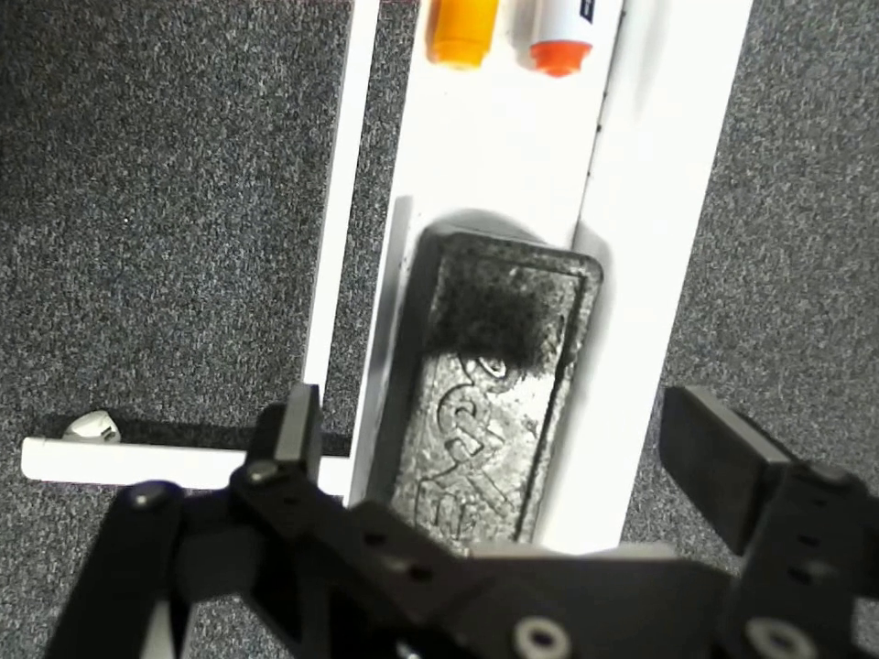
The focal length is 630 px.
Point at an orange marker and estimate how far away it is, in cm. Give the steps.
Pixel: (463, 34)
Edge pixels: (429, 28), (492, 37)
Size in pixels = √((492 - 429)² + (37 - 28)²) = 64 px
Real size ≈ 1.8 cm
Depth = focal length × real size / size in pixels = 630 × 1.8 / 64 = 17.7 cm
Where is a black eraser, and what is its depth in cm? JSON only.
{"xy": [491, 390], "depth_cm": 18.5}
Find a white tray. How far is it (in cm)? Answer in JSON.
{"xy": [502, 156], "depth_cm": 19.6}
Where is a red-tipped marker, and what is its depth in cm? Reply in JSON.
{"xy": [563, 37], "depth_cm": 17.8}
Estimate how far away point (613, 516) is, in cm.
21.3
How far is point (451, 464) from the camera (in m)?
0.188
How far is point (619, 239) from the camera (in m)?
0.197
